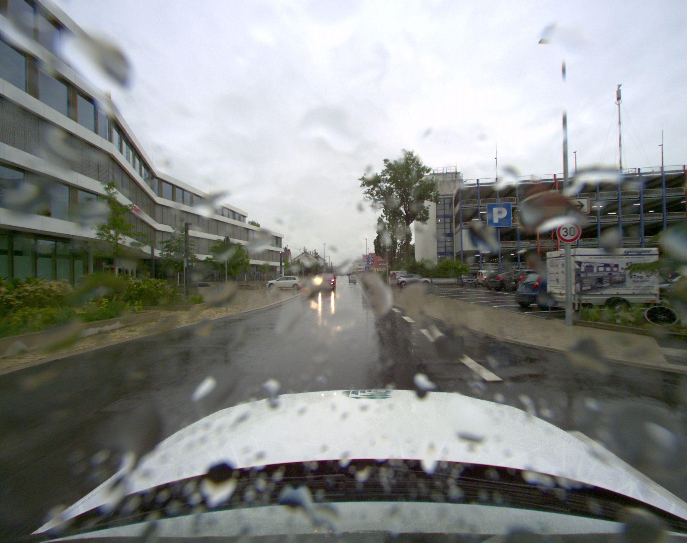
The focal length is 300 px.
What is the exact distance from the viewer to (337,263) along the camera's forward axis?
63.5m

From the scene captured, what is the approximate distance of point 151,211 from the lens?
159ft

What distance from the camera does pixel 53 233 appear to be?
85.3 feet

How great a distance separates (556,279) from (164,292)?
1567cm

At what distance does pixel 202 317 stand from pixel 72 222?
24.1 meters

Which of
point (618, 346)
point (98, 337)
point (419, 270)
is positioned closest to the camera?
point (618, 346)

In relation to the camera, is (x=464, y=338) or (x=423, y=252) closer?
(x=464, y=338)

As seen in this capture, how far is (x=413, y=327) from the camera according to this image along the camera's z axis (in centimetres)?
874

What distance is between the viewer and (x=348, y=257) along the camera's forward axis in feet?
175

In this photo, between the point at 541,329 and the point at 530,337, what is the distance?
41.3 inches

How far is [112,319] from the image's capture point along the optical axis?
29.4 feet

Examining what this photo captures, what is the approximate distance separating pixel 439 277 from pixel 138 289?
34.5m

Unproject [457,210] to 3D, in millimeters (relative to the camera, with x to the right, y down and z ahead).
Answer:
(17966, -9340, 46166)

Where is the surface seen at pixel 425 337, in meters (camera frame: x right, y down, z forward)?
(2.08, 1.62, 7.39)

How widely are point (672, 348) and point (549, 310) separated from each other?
5.16 m

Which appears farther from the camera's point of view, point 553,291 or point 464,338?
point 553,291

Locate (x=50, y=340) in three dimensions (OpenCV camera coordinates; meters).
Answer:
(-6.49, 1.53, 7.18)

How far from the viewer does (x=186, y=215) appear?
56520 mm

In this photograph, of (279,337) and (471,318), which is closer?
(279,337)

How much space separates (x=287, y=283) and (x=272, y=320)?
879 inches

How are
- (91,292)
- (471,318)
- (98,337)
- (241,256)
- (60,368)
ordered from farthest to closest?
(241,256) → (91,292) → (471,318) → (98,337) → (60,368)

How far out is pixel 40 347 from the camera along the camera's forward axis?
6898 mm

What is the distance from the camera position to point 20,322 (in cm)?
698
